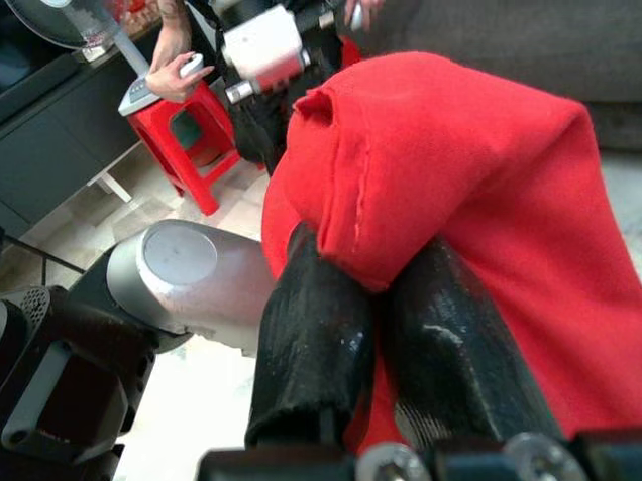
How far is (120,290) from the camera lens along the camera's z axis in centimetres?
27.5

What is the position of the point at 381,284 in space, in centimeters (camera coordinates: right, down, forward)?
(0.9, 0.7, 6.1)

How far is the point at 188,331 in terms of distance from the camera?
0.993 ft

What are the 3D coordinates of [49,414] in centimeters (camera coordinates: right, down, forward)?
(-13.0, 8.4, 19.4)

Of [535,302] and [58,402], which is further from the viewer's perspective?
[58,402]

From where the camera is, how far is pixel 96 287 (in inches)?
11.02

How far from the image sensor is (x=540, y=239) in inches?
3.53

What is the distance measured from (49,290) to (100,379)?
58mm

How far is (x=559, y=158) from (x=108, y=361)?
0.252 m

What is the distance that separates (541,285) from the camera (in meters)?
0.092

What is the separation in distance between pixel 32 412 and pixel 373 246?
0.684 feet

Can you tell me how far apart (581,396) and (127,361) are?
25.1 centimetres

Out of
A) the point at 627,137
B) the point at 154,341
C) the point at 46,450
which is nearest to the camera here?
the point at 46,450

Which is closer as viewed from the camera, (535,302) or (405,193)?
(405,193)

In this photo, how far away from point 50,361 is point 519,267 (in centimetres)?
22.4

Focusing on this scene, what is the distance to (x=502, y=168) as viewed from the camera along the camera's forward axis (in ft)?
0.226

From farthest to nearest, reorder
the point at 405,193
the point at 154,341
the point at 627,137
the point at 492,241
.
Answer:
the point at 627,137 > the point at 154,341 > the point at 492,241 > the point at 405,193

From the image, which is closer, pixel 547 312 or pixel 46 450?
pixel 547 312

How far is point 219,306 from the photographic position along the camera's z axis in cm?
28.8

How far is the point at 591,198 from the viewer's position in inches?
3.56

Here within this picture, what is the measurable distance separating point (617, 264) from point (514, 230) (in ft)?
0.093

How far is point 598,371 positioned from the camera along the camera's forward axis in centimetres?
9.1

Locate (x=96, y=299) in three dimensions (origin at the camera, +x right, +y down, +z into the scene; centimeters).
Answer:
(-15.2, 4.0, 27.3)
